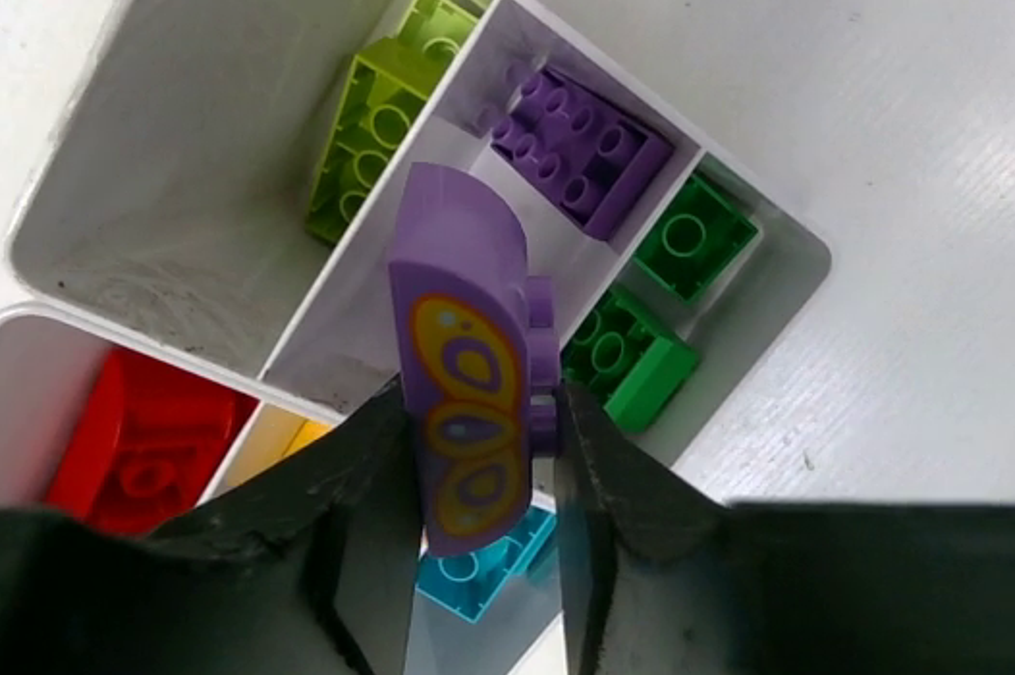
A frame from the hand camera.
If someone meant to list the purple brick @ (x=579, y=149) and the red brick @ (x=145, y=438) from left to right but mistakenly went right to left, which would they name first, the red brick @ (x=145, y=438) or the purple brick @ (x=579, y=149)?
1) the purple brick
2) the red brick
1) the purple brick
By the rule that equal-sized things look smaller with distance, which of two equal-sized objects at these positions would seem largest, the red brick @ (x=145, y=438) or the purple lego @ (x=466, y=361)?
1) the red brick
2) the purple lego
2) the purple lego
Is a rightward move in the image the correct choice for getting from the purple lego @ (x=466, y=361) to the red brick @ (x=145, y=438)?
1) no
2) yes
1) no
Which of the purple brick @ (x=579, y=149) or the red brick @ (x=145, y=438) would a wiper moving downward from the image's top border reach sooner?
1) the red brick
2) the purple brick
2) the purple brick
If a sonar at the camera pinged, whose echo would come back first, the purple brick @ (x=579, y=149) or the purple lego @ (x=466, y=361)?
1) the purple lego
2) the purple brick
1) the purple lego
